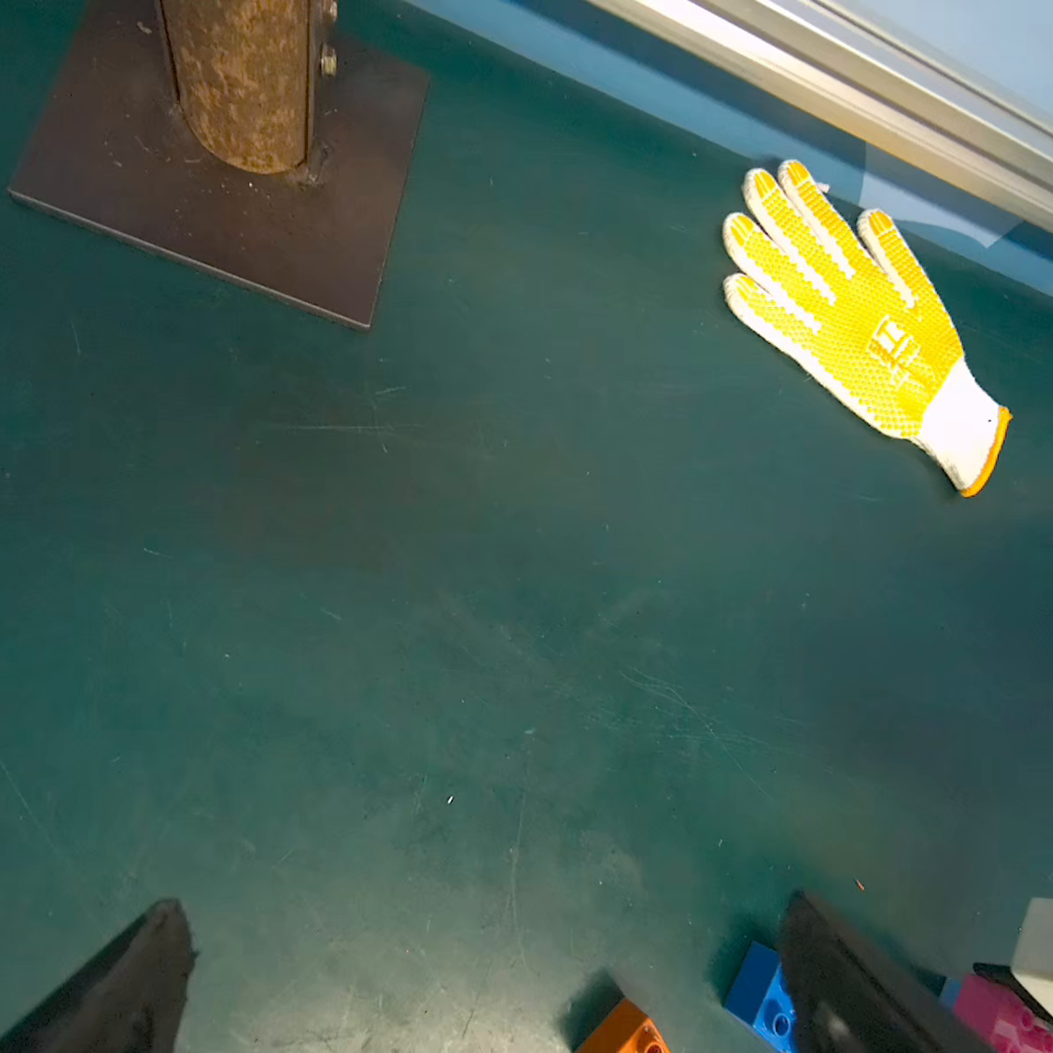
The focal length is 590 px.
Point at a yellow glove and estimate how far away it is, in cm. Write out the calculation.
Location: (855, 316)
Endpoints: (756, 221), (1007, 424)
Size in the image = sqrt((1007 - 756)^2 + (424 - 221)^2) = 323 px
True size: about 20.3 cm
Distance from the camera = focal length * true size / size in the image = 590 * 20.3 / 323 = 37.1 cm
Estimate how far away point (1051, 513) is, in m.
0.400
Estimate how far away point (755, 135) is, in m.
0.372
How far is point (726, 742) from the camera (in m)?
0.290
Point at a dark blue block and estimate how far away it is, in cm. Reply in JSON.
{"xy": [761, 1003], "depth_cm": 25.2}
